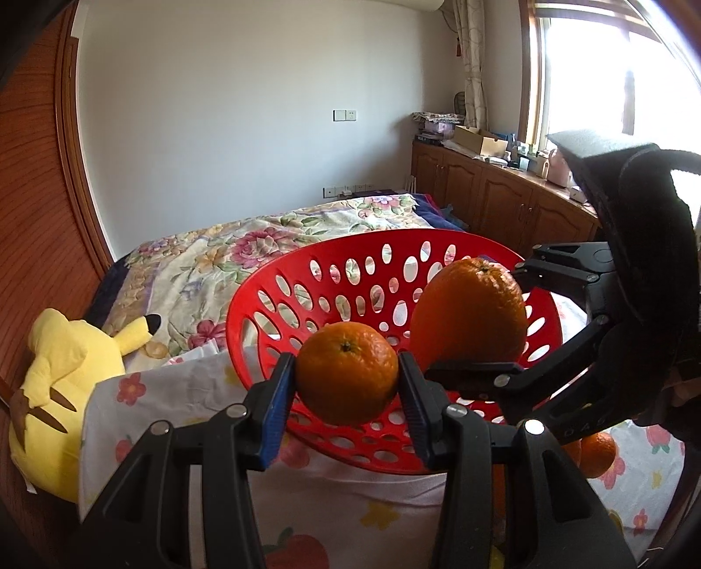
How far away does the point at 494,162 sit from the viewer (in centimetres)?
130.7

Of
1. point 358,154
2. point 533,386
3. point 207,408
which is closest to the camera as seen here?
point 533,386

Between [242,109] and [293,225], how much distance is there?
1.056 meters

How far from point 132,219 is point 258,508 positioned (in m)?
2.118

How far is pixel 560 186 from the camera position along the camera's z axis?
1092mm

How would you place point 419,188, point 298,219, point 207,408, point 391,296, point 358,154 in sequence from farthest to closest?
1. point 419,188
2. point 358,154
3. point 298,219
4. point 391,296
5. point 207,408

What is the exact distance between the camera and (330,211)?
1.182 m

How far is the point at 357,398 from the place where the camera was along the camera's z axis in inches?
3.58

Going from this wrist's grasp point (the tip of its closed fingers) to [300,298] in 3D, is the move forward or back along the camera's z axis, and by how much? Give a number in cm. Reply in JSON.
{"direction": "forward", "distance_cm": 12.2}

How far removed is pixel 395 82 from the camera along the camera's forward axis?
5.116 ft

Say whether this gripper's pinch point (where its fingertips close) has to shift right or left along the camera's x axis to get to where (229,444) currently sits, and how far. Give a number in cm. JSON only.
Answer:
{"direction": "left", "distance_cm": 3.2}

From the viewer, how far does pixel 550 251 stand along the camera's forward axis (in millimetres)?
152

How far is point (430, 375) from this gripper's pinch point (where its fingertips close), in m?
0.046

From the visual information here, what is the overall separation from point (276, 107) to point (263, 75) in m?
0.255

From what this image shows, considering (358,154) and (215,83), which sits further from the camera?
(358,154)

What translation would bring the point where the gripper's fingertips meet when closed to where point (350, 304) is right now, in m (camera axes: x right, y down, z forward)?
(0.003, -0.020, 0.145)

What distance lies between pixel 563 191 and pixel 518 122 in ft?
2.274

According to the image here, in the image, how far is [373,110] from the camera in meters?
1.666

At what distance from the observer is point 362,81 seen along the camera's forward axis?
1.496 m

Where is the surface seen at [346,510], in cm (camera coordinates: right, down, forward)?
(-0.1, 15.7, 14.4)

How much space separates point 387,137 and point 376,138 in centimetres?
9.3

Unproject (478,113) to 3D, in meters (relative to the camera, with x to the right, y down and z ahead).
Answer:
(0.941, -1.281, 1.471)

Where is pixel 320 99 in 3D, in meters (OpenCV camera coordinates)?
(-0.193, -1.303, 1.501)

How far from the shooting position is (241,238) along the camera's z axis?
3.331ft

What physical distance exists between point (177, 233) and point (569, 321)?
7.083 feet

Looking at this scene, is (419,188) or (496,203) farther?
(419,188)

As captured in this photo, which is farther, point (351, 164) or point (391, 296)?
point (351, 164)
